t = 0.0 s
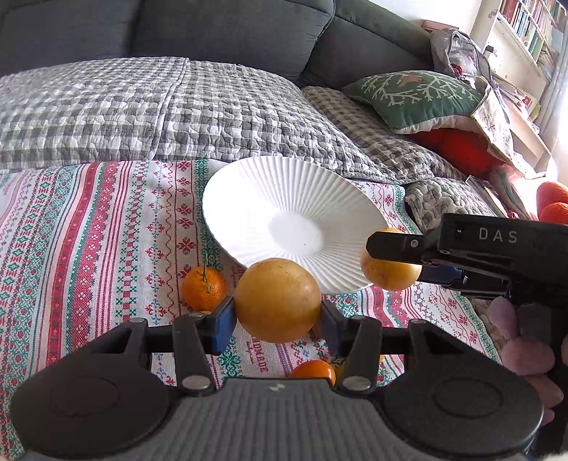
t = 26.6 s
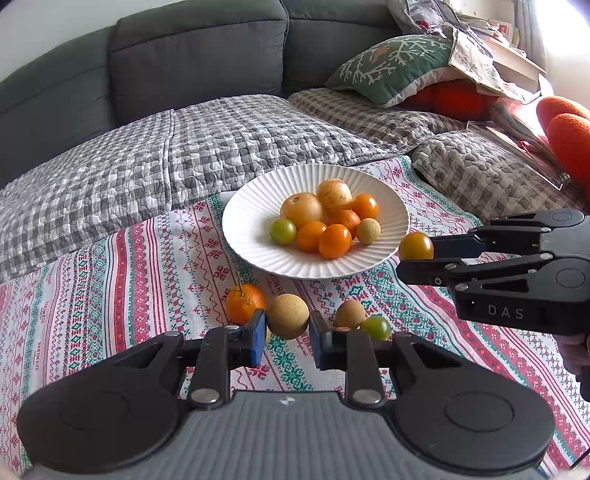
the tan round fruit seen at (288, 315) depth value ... 5.6 inches
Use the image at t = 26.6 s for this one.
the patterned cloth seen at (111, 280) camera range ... 11.4 inches
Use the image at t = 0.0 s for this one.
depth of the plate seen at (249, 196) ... 12.3 inches
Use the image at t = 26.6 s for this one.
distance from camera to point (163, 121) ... 24.2 inches
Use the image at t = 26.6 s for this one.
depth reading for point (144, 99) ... 26.4 inches
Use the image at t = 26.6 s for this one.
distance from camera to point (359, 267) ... 9.6 inches
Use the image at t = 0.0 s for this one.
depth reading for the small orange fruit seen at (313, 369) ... 7.1 inches
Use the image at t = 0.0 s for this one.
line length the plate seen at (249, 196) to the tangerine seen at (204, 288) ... 5.5 inches
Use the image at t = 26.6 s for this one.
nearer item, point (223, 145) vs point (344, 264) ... point (344, 264)
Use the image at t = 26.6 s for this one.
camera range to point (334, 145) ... 16.9 inches
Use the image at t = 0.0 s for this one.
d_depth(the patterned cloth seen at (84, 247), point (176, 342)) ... 5.3 inches
